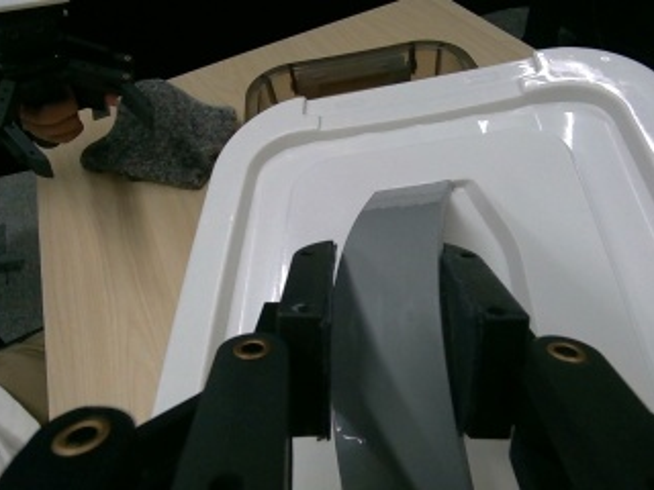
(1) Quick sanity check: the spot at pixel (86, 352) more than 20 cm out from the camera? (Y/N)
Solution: Y
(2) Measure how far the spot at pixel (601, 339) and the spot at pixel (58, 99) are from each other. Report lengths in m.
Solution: 0.464 m
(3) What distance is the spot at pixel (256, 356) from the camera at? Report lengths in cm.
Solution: 6.7 cm
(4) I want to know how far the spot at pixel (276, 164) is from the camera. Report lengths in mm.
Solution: 185 mm
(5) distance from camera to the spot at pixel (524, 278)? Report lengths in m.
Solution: 0.124 m
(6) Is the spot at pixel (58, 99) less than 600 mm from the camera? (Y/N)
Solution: Y
